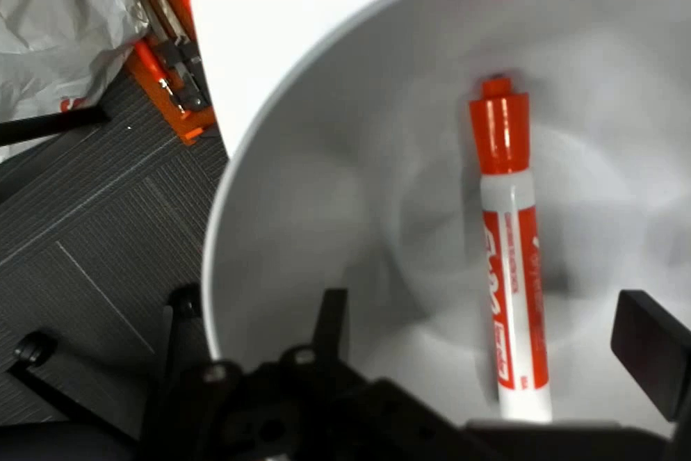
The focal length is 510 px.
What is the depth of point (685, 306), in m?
0.185
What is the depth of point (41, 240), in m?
1.004
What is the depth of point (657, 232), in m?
0.182
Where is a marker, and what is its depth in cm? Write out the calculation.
Position in the image: (513, 264)
Edge pixels: (487, 252), (539, 248)
Size in the image = √((539 - 487)² + (252 - 248)²) = 52 px
Real size ≈ 1.7 cm
Depth = focal length · real size / size in the image = 510 · 1.7 / 52 = 16.7 cm
